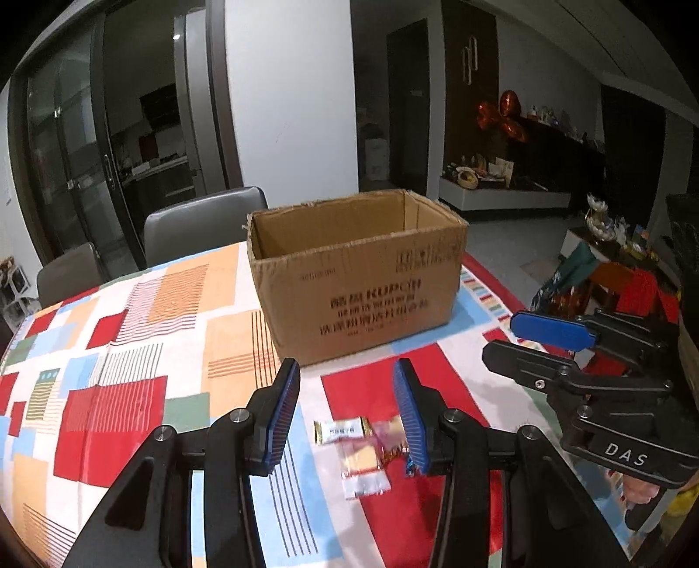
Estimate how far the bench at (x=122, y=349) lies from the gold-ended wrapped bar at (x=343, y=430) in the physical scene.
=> 39.7 centimeters
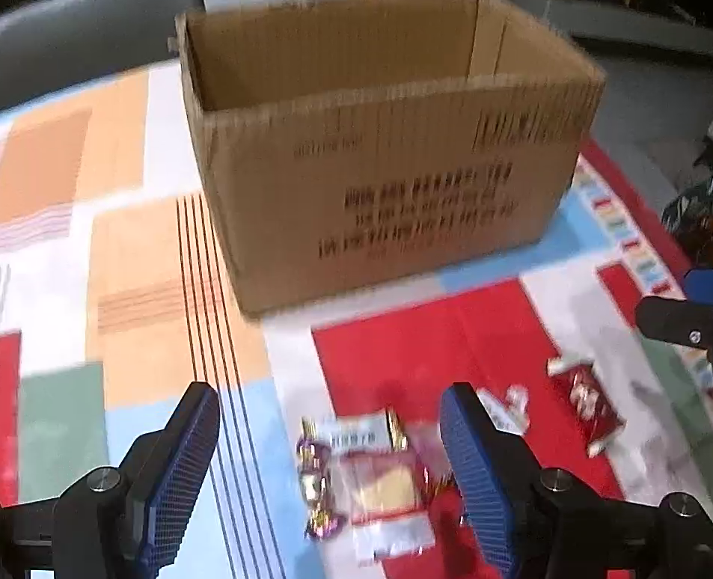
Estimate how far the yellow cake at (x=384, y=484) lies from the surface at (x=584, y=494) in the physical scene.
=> 17.4 centimeters
